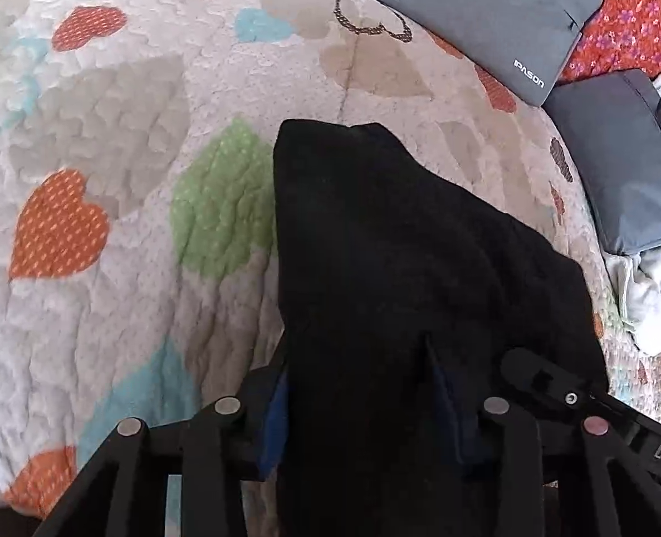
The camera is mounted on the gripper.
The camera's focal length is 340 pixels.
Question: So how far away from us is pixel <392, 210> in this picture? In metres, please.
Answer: 0.129 metres

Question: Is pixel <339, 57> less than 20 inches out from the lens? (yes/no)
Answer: yes

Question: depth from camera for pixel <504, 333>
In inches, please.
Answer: 5.0 inches

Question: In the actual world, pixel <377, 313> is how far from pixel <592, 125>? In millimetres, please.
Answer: 607 millimetres

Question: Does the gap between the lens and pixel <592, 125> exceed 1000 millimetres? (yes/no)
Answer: no

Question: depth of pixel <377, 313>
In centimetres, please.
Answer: 10.7 centimetres

